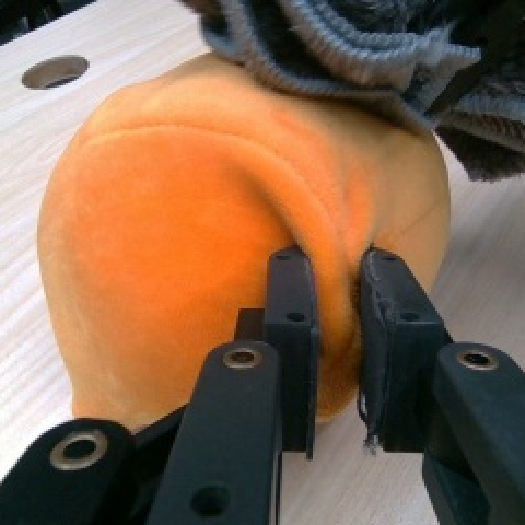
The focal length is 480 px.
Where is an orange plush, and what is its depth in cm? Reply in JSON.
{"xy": [217, 169], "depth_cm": 9.7}
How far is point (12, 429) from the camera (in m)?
0.174
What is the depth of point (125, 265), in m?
0.102
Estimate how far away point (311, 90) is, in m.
0.105
